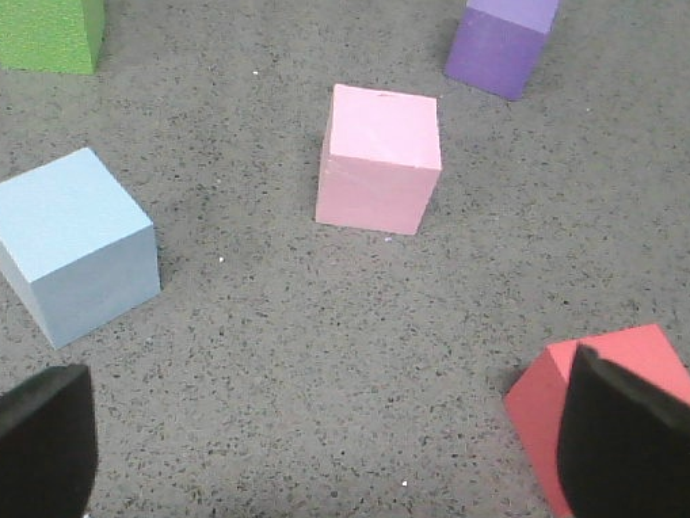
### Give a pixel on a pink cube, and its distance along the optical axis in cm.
(380, 159), 36.0 centimeters

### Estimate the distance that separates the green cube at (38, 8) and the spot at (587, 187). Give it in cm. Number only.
37.4

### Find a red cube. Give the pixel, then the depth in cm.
(639, 351), 31.5 centimeters

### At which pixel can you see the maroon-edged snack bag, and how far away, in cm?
Not visible

